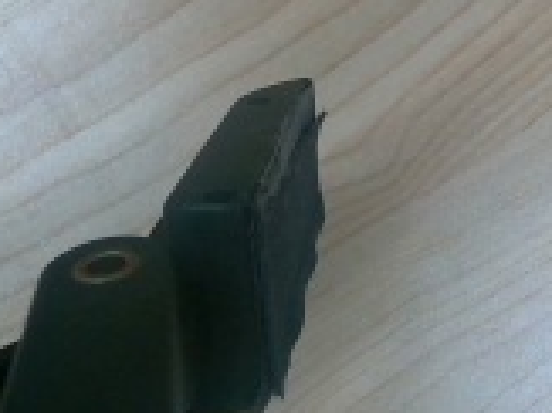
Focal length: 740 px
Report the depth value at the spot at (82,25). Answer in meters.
approx. 0.182 meters
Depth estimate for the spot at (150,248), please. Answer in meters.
approx. 0.082 meters
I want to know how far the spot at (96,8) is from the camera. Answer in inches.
approx. 7.2 inches
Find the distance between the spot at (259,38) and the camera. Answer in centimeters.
approx. 18.1 centimeters
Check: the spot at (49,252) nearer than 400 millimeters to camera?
yes
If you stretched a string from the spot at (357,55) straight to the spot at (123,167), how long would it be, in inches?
approx. 2.4 inches
